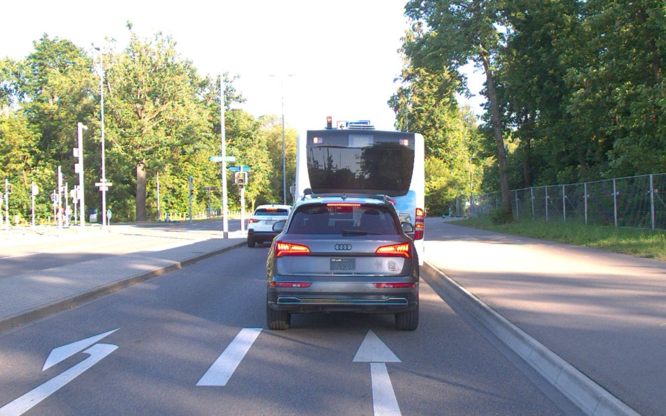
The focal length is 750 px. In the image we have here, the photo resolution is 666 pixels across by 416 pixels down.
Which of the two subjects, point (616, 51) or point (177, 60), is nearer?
point (616, 51)

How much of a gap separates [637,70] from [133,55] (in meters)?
53.8

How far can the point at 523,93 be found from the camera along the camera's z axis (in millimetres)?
43344

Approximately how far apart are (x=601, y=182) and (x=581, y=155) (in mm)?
3973

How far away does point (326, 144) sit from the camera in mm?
14495

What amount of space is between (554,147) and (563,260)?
24787mm

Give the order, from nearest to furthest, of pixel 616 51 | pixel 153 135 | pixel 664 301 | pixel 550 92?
1. pixel 664 301
2. pixel 616 51
3. pixel 550 92
4. pixel 153 135

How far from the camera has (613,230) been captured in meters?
25.5

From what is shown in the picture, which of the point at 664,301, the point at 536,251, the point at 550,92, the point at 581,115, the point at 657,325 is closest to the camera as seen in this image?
the point at 657,325

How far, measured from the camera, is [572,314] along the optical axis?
911cm

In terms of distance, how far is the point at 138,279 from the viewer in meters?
15.1

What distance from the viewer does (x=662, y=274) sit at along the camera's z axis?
1309 centimetres

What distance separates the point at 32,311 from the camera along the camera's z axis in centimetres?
1014

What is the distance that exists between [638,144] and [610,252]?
12209 millimetres

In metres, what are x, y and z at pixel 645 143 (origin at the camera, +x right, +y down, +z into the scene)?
(12.10, -2.36, 28.65)

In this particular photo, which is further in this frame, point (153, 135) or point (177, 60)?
point (153, 135)

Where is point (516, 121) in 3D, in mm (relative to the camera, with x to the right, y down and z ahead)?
(13349, -5973, 54300)

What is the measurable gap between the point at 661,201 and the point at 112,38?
56417 millimetres

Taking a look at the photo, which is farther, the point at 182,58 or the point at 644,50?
the point at 182,58

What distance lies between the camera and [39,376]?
6.80 meters

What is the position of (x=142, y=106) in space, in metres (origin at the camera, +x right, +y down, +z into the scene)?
(-17.72, -8.99, 70.73)

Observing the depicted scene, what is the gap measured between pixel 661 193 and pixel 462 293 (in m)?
17.6

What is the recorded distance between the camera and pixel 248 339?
28.3 ft
